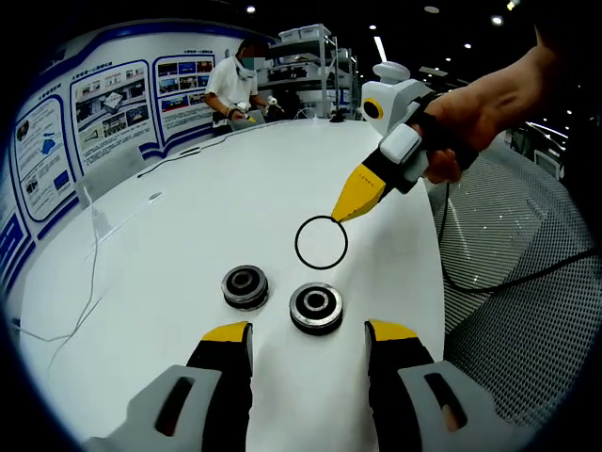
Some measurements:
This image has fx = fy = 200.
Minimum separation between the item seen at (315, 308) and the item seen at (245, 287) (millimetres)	26
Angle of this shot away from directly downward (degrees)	55
